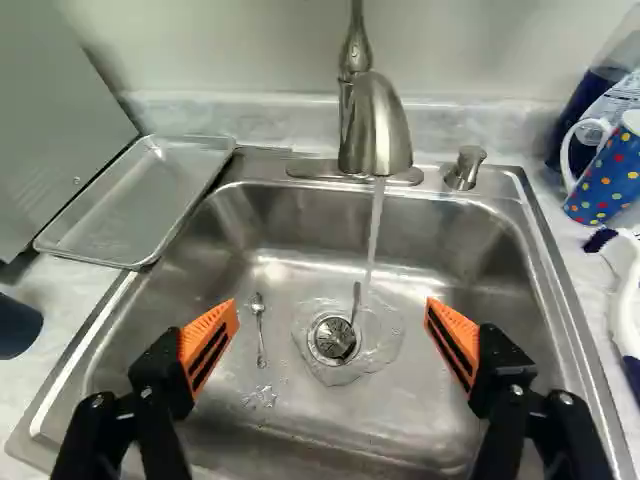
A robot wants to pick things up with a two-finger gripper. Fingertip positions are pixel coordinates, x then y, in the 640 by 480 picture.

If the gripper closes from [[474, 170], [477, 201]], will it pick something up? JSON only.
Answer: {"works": false, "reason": "finger_hits_object"}

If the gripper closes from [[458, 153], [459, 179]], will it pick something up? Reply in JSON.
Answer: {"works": true}

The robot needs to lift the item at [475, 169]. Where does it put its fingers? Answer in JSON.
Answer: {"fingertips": [[440, 163], [492, 175]]}

